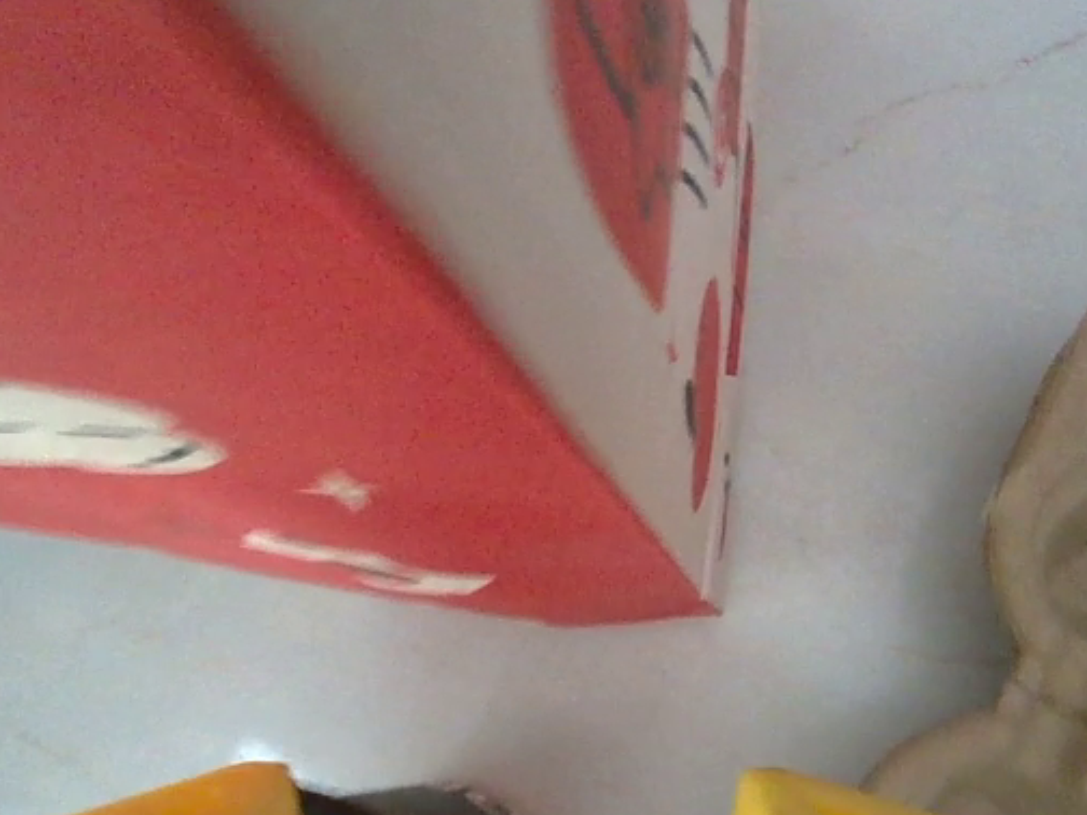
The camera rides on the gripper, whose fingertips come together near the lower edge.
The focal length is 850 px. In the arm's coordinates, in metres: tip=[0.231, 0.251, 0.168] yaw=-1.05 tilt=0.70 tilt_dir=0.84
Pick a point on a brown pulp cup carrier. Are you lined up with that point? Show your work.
Brown pulp cup carrier: at (1079, 766)
Going straight down, the gripper lands at: (650, 721)
Gap right in the image ≈ 0.090 m
Gap up in the image ≈ -0.003 m
Image right, in the arm's axes = (cos(yaw), sin(yaw)) = (cos(-1.05), sin(-1.05)) = (0.498, -0.867)
Image up, in the arm's axes = (-sin(yaw), cos(yaw)) = (0.867, 0.498)
Move = gap right × image right + gap up × image up = 0.090 × (0.498, -0.867) + (-0.003) × (0.867, 0.498) = (0.042, -0.080) m
New position = tip + move = (0.231, 0.251) + (0.042, -0.080) = (0.273, 0.171) m
Distance to move = √(0.042² + (-0.080)²) = 0.090 m
Lined up (within 0.02 m)? 0.090 ≥ 0.02, so no
